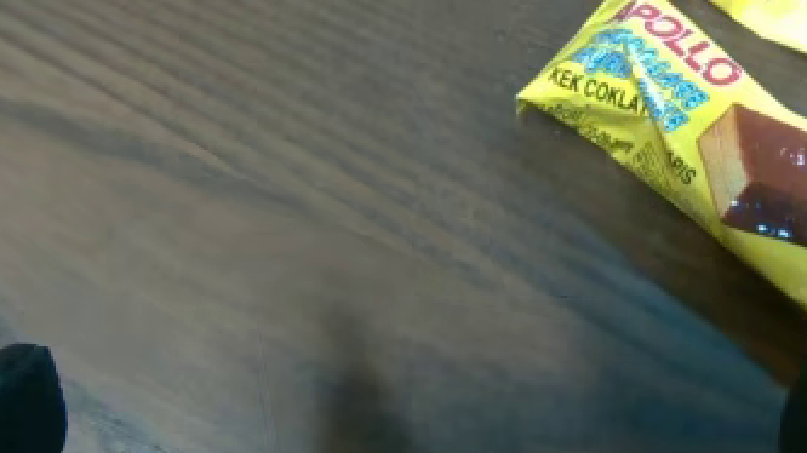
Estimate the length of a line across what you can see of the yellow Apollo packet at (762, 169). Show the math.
True size ~ 3.4 cm
Opposite edges: (715, 233), (801, 119)
Size in the image = sqrt((801 - 715)**2 + (233 - 119)**2) = 143 px
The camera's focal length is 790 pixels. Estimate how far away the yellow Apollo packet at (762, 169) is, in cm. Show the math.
Depth = focal length * true size / size in the image = 790 * 3.4 / 143 = 18.8 cm
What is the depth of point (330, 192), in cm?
20.8
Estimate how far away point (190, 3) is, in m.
0.239
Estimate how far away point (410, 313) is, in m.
0.191
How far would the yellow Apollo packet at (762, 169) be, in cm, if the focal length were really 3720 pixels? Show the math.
Depth = focal length * true size / size in the image = 3720 * 3.4 / 143 = 88.4 cm
